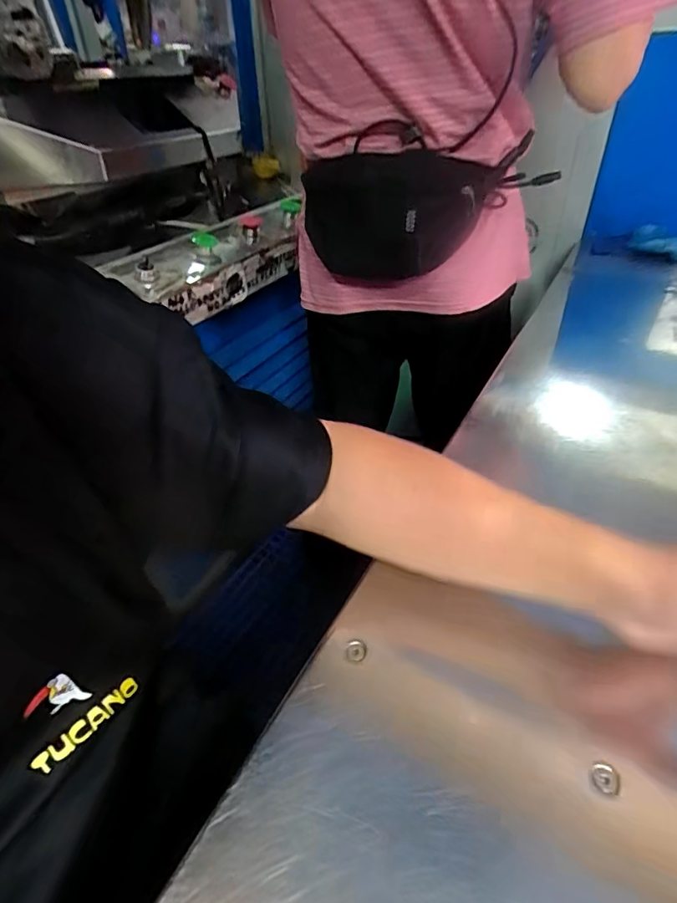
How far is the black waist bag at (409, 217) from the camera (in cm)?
69.4
